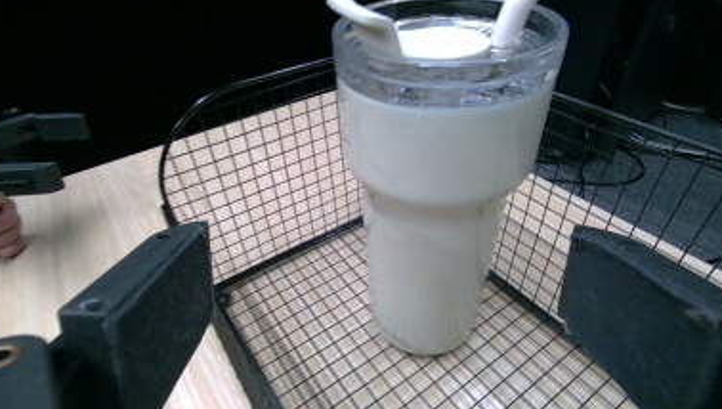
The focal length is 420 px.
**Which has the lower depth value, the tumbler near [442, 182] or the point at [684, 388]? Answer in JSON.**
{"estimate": "point at [684, 388]"}

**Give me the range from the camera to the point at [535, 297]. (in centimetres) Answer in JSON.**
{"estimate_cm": 32.1}

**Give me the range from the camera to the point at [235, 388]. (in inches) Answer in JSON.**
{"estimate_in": 10.9}

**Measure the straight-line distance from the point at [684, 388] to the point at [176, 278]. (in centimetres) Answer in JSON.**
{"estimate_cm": 8.4}

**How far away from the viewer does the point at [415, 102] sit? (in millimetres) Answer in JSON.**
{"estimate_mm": 159}

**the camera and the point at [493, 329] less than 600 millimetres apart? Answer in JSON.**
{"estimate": true}

